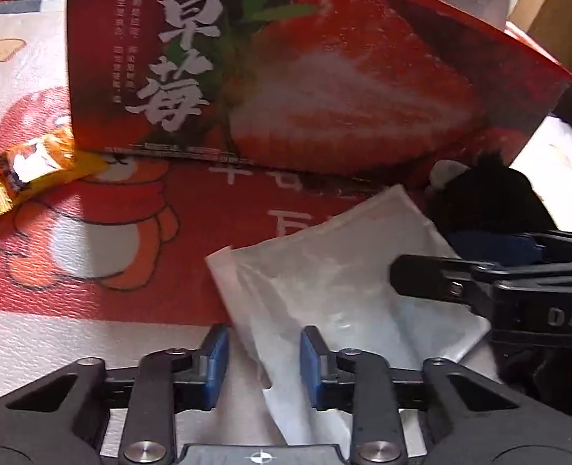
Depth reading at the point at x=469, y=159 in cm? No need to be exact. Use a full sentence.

The point at x=469, y=159 sits 26 centimeters from the camera.

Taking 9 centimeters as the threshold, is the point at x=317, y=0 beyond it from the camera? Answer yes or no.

yes

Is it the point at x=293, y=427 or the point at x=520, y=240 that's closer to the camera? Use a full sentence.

Comparing how far the point at x=293, y=427 and the point at x=520, y=240 are from the camera, the nearer is the point at x=293, y=427.

